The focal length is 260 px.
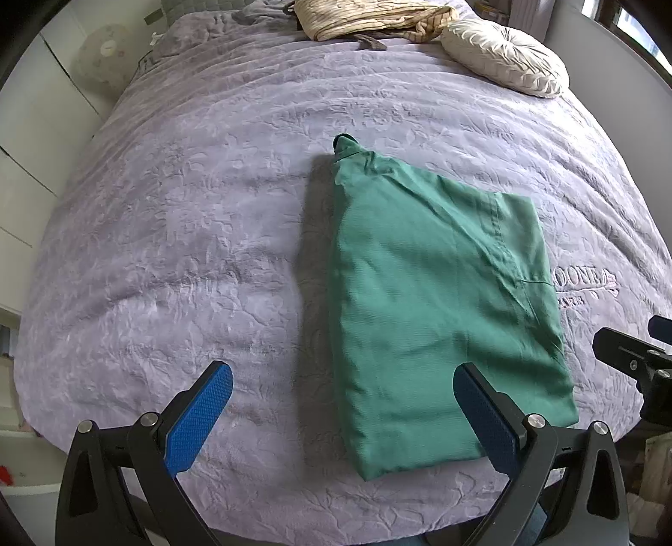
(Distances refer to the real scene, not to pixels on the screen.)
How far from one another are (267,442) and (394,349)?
167mm

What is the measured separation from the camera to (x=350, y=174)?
0.288 metres

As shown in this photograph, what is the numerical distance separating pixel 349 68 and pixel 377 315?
540 millimetres

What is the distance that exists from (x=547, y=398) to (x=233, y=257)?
1.289ft

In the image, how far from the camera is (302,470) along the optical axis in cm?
21.6

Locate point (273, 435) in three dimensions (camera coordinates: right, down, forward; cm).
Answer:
(-6.6, 16.9, 23.3)

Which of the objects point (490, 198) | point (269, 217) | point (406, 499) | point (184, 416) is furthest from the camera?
point (269, 217)

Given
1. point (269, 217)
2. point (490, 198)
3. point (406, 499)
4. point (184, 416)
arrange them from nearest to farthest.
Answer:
point (184, 416), point (406, 499), point (490, 198), point (269, 217)

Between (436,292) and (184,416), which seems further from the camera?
(436,292)

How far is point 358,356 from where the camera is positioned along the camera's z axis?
21.0 centimetres

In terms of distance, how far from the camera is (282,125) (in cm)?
39.3

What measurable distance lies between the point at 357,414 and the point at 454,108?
48.7 centimetres

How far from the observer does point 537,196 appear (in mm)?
299

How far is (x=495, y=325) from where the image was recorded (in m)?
0.215

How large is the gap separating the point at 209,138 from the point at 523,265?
0.518m

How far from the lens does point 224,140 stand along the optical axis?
15.51 inches

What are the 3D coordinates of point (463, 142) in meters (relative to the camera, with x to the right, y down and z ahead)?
(0.198, -0.206, 0.343)

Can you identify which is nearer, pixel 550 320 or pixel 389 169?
pixel 550 320

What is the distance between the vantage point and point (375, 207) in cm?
26.1

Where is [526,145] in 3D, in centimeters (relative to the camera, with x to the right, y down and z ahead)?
(33.0, -22.8, 33.4)

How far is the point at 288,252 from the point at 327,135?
19.8 centimetres

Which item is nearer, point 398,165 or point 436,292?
point 436,292

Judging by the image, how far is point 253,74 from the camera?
485mm
